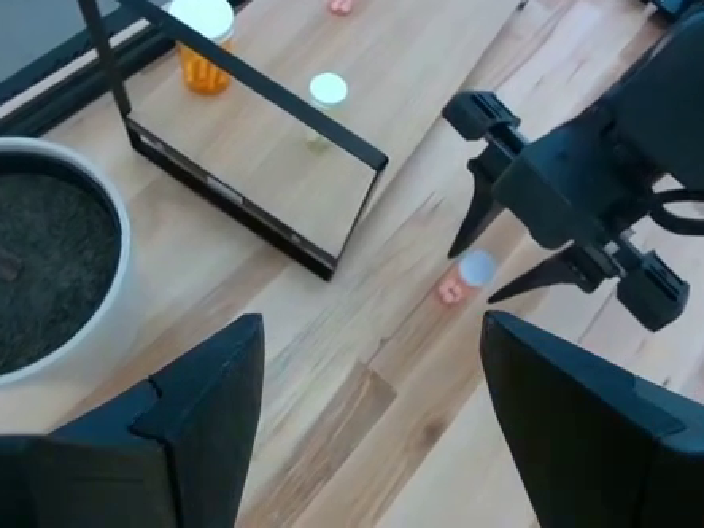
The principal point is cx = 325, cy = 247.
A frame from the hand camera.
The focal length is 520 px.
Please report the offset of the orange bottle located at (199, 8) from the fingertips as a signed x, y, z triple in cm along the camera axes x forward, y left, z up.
(25.2, 10.0, 18.7)
